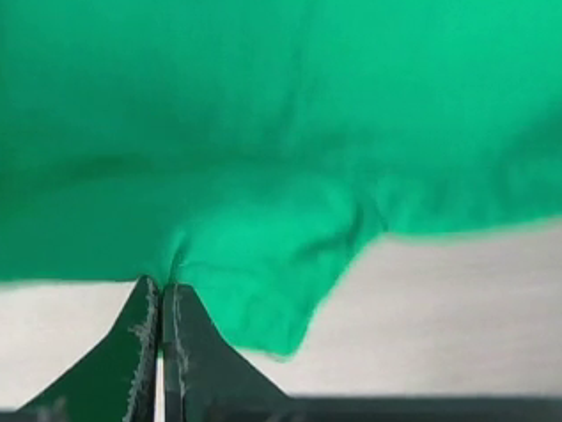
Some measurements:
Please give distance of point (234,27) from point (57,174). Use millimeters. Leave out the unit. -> 103
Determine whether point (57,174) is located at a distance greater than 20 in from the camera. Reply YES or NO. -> NO
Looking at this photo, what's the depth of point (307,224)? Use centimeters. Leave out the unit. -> 35.8
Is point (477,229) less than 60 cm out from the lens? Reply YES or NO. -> YES
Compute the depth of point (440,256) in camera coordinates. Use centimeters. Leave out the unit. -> 41.1
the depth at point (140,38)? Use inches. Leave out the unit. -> 11.8
